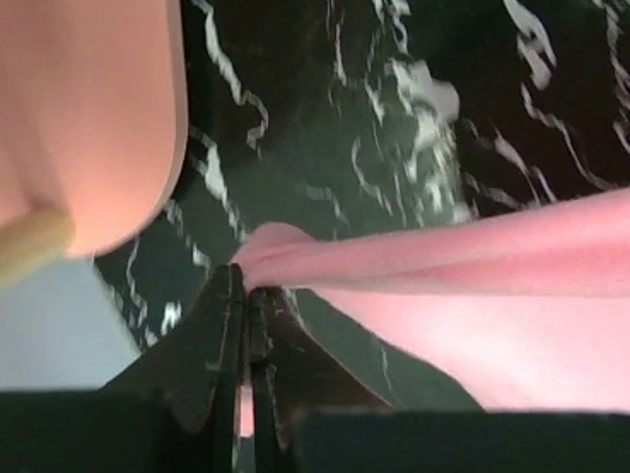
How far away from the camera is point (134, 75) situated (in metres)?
0.335

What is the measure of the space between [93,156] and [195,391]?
1.002 feet

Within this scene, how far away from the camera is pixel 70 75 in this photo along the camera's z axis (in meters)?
0.345

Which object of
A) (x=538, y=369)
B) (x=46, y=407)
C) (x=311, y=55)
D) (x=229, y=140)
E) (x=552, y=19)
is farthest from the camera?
(x=229, y=140)

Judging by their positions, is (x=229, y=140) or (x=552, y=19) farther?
(x=229, y=140)

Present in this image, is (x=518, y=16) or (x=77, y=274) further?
(x=77, y=274)

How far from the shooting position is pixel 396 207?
1.142 feet

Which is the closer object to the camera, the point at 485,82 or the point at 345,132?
the point at 485,82

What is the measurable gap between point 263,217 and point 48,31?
0.154 metres

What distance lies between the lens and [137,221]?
0.365 m

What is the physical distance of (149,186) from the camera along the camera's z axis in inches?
13.96

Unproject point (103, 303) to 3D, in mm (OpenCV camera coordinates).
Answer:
(-139, 44, 430)

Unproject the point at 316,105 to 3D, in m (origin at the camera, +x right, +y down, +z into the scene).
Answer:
(0.001, -0.068, 0.342)

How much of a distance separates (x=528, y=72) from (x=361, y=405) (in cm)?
26.1

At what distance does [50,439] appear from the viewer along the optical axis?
0.032 m

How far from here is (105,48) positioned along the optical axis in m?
0.335

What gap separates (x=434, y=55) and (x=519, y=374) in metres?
0.150

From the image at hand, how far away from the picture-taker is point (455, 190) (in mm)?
336

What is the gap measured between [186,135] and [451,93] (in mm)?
138

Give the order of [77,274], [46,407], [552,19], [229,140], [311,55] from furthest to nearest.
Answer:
[77,274], [229,140], [311,55], [552,19], [46,407]

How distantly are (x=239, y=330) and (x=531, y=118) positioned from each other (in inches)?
9.69

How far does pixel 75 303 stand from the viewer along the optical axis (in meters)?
0.430

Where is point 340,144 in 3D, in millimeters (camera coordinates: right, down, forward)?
(13, -48, 345)
